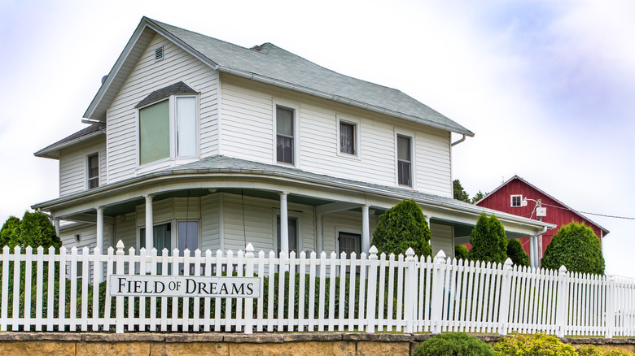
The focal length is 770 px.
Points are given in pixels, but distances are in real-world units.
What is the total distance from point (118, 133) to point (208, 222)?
4.16 meters

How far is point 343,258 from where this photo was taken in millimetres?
10992

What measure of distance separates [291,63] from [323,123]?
2.99m

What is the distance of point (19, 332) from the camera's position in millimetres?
10023

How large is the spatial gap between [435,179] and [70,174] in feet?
35.8

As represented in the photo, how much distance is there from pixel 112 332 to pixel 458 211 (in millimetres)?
11137

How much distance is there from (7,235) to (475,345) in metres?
10.3

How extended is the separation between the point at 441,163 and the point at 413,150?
1.26 meters

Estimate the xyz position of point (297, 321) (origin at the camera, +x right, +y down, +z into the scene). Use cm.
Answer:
(-28, 204, 1088)

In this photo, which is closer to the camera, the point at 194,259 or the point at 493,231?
the point at 194,259

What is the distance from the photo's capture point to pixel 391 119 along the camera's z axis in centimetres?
2098

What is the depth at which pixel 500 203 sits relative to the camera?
44.9 metres

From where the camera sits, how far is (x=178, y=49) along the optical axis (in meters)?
18.7

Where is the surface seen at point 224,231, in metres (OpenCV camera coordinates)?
(-2.03, 1.16, 16.73)

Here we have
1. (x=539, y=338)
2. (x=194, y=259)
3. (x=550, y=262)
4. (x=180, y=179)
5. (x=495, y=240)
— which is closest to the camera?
(x=194, y=259)

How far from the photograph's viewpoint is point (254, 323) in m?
10.7

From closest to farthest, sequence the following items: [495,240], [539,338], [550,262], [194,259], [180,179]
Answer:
[194,259]
[539,338]
[180,179]
[495,240]
[550,262]

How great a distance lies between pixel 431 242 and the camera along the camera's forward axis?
21.6m

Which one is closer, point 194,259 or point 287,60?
point 194,259

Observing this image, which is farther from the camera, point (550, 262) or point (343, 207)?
point (550, 262)

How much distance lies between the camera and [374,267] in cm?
1126

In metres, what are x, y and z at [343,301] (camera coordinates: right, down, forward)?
(0.39, 1.82, 11.29)

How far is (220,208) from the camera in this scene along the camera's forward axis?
1683 centimetres
